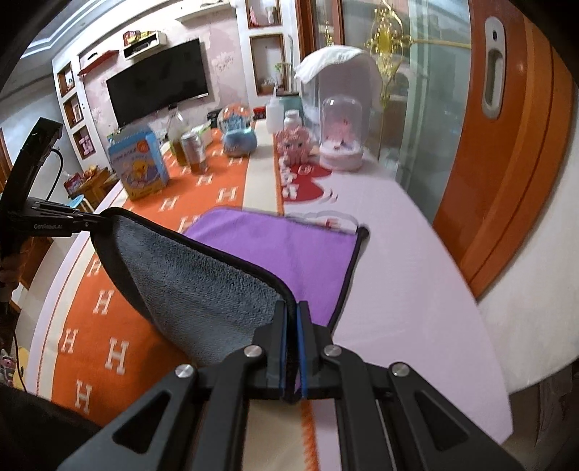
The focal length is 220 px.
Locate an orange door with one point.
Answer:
[514, 152]

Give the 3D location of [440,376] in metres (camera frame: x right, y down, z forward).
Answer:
(0.170, 0.144, 0.177)

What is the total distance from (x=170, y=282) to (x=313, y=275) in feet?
0.582

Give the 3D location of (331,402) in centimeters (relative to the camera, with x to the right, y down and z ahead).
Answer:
(4.1, 15.2, 18.0)

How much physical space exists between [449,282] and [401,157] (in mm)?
539

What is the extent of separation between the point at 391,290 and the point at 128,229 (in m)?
0.323

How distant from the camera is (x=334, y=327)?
239 millimetres

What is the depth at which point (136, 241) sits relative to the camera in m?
0.185

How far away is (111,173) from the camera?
1881mm

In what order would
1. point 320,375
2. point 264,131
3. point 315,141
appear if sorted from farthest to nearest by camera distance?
point 264,131
point 315,141
point 320,375

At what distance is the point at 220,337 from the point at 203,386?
9.4cm

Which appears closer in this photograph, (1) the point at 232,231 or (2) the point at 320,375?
(2) the point at 320,375

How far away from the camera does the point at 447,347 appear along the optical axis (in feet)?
0.650

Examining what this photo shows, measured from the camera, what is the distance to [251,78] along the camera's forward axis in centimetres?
153.6

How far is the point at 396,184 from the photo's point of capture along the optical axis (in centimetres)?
43.6

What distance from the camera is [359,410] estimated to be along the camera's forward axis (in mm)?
46

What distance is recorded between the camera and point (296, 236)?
0.335m

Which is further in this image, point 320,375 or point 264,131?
point 264,131
